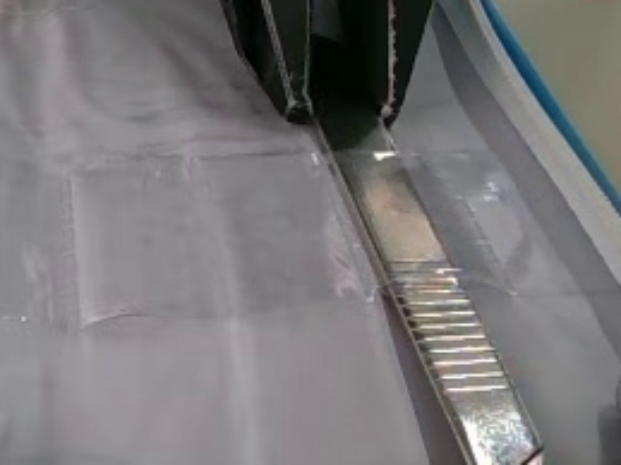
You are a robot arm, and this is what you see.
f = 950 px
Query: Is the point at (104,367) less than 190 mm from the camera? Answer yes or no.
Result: yes
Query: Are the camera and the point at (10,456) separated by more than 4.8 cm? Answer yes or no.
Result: yes
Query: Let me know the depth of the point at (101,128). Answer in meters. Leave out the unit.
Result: 0.132
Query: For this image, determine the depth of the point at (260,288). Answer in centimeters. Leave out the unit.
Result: 11.3
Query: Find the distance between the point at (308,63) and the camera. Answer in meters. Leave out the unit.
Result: 0.137
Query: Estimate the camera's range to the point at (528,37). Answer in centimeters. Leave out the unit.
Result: 16.6
